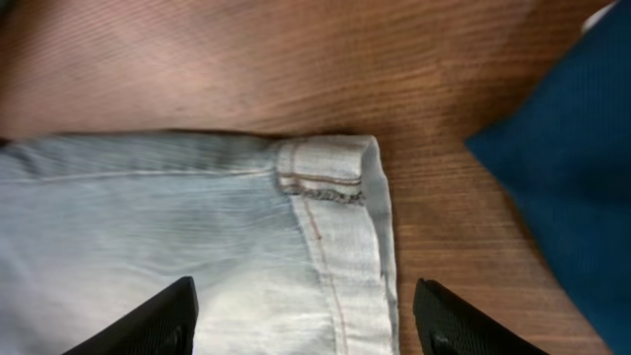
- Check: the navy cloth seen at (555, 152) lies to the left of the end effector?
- no
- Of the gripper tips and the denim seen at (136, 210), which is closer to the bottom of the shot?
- the gripper tips
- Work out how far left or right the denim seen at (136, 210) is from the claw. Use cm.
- left by 10 cm
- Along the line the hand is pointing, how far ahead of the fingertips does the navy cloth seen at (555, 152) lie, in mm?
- 30 mm
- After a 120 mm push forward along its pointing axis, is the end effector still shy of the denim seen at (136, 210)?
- no
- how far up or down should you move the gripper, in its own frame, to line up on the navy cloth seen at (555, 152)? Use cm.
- up by 3 cm
